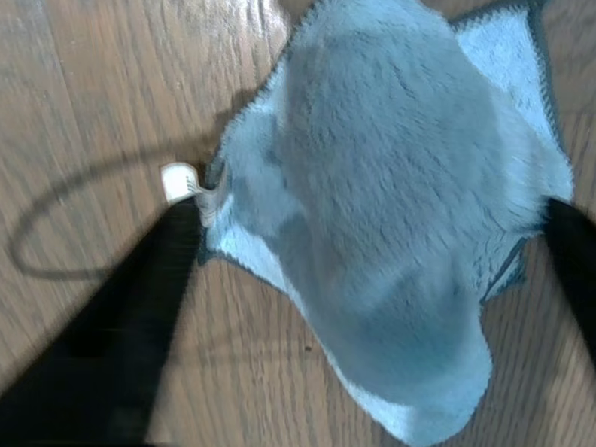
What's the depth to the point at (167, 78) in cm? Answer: 18.0
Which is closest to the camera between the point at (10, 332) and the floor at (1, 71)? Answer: floor at (1, 71)
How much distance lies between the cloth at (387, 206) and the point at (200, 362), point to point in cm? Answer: 16.4
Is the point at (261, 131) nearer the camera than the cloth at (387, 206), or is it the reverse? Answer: cloth at (387, 206)
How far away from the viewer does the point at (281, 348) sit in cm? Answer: 24.3
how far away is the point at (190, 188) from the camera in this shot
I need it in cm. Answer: 18.5
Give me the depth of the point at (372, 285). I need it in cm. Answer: 12.7
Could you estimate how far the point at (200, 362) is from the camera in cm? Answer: 25.1
